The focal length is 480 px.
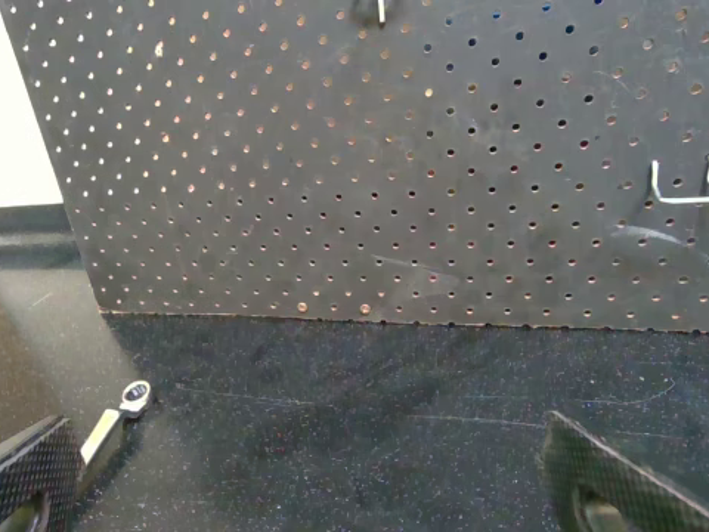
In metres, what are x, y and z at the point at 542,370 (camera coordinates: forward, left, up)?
(0.326, -0.121, -0.068)

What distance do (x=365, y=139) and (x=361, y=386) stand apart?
0.166 meters

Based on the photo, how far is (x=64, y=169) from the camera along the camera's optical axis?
0.376m

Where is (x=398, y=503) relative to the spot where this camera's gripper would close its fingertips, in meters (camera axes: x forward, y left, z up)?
(0.155, -0.033, -0.087)

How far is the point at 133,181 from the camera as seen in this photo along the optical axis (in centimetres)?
37.0

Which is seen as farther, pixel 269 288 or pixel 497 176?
pixel 269 288

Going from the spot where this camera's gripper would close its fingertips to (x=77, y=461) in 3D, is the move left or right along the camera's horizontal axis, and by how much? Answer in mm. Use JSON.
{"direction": "left", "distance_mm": 47}

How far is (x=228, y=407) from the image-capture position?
1.044ft

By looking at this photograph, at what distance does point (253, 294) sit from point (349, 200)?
11.8 centimetres

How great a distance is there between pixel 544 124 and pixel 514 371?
0.514 feet

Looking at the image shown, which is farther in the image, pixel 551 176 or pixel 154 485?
pixel 551 176

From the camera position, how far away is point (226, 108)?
1.090 ft

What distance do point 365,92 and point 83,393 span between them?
29.9 cm

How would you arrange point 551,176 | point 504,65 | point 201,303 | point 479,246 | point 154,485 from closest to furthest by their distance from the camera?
point 154,485, point 504,65, point 551,176, point 479,246, point 201,303

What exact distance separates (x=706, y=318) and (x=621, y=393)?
0.089 m

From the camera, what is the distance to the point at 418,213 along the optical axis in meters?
0.343

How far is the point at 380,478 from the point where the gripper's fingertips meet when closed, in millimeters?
188

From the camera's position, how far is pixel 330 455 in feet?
0.916

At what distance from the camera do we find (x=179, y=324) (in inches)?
16.08

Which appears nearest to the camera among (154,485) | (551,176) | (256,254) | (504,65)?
(154,485)

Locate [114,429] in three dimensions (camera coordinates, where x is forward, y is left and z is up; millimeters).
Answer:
(299, 158, -108)

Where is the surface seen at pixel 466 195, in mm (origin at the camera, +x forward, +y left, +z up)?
(332, -73, 47)

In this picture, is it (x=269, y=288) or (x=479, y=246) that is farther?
(x=269, y=288)

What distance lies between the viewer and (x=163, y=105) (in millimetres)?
339

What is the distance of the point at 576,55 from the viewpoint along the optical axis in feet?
0.941

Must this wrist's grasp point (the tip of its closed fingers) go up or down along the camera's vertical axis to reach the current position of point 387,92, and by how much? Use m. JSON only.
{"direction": "up", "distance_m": 0.147}

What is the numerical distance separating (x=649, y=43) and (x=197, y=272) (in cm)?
34.1
